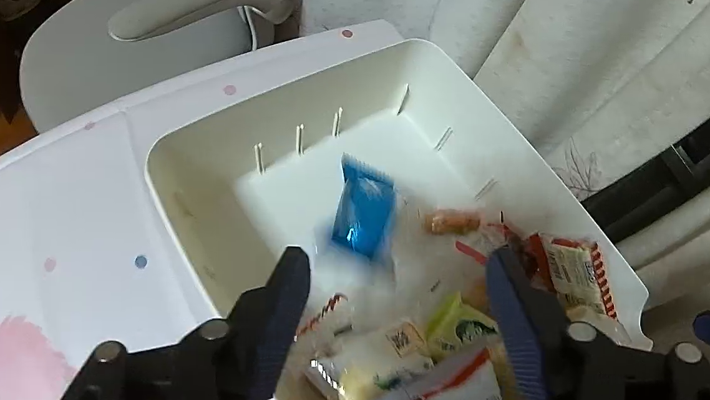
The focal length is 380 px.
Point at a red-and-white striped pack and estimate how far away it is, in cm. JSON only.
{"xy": [577, 274], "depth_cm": 25.4}
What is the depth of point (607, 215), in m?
0.516
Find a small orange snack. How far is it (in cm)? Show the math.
Pixel: (452, 222)
Opposite edges: (423, 222), (484, 222)
Size in the image = 484 - 423 = 61 px
Actual size ≈ 5.1 cm
Depth = focal length * actual size / size in the image = 380 * 5.1 / 61 = 31.8 cm
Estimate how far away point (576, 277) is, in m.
0.256
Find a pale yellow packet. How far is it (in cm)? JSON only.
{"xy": [377, 367], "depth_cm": 18.6}
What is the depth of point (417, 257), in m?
0.296
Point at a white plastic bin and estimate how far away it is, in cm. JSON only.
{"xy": [489, 142], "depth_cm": 31.3}
